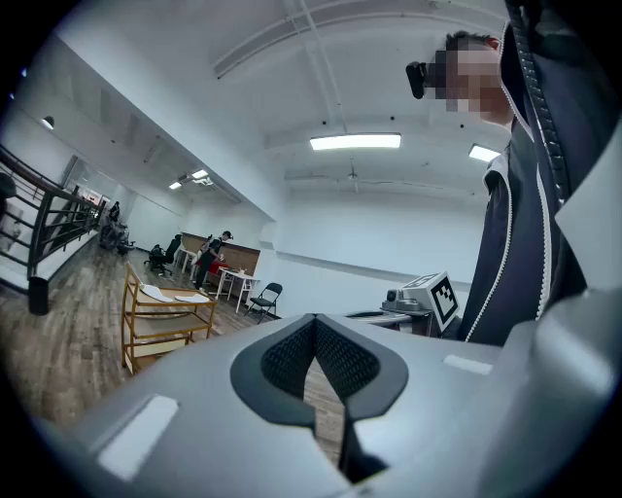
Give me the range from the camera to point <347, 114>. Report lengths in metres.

1.738 metres

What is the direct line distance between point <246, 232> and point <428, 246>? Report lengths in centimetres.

433.6 centimetres

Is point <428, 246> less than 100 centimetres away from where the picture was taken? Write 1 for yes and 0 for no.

0

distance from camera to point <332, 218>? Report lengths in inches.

121.3 inches

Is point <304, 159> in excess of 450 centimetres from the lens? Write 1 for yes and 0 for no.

0

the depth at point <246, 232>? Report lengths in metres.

3.895 metres

